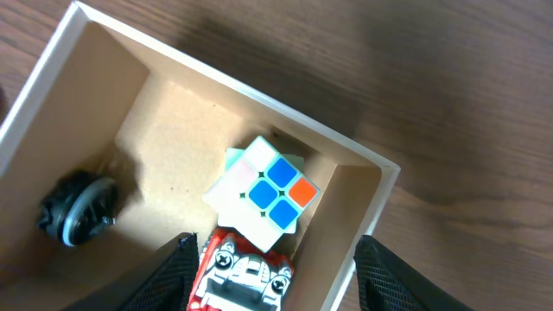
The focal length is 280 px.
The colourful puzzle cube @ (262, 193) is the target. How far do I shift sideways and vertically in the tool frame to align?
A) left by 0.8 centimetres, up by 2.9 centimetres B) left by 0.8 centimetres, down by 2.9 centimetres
B) left by 0.8 centimetres, down by 2.9 centimetres
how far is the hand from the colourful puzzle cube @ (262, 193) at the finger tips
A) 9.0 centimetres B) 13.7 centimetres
A) 9.0 centimetres
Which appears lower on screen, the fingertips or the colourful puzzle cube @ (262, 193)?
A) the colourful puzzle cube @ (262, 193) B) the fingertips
B) the fingertips
